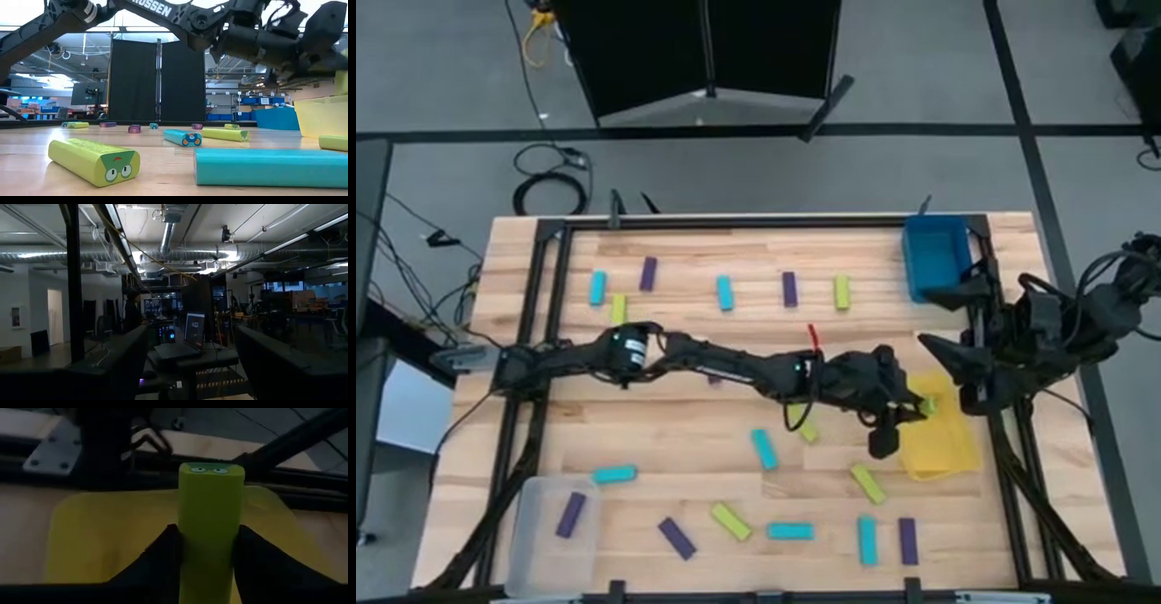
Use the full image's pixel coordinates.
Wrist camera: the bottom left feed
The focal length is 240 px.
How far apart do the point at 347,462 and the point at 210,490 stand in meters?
2.891

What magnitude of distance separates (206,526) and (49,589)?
61 millimetres

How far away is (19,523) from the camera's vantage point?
0.230 metres

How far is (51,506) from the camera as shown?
0.250 meters

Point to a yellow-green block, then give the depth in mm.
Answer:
(208, 538), 90 mm

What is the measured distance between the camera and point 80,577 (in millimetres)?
192

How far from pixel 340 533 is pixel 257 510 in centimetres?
13.4

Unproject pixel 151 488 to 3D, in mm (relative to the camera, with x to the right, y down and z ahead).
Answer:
(-25, -20, 274)

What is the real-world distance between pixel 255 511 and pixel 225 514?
0.158m

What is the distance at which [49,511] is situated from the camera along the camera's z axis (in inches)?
9.62

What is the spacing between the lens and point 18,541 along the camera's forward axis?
0.215 metres

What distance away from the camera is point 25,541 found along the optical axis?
0.216m

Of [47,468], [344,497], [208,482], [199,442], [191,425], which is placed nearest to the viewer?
[208,482]

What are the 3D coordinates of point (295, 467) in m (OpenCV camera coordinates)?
(0.195, -0.063, 0.369)

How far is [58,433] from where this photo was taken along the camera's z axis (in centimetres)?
30.4

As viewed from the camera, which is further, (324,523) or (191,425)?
(191,425)

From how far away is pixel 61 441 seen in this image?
288 millimetres

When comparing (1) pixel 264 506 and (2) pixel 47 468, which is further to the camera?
(2) pixel 47 468
